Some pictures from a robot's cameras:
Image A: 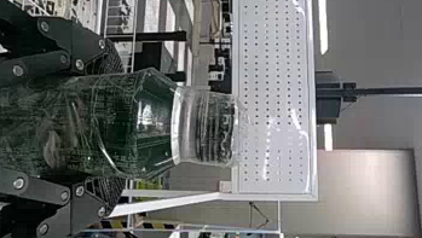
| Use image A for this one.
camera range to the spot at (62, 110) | 12.4 centimeters |
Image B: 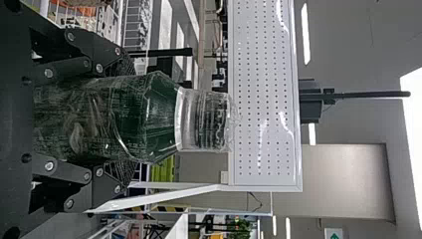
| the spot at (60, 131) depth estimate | 12.1 centimeters |
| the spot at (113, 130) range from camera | 11.1 centimeters |
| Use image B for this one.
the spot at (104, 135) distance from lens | 11.3 centimeters |
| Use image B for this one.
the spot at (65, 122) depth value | 12.0 centimeters |
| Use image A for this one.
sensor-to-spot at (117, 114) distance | 11.7 centimeters |
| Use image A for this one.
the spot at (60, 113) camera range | 12.4 centimeters |
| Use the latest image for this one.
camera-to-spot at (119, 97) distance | 11.1 centimeters |
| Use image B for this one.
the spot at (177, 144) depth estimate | 11.8 centimeters |
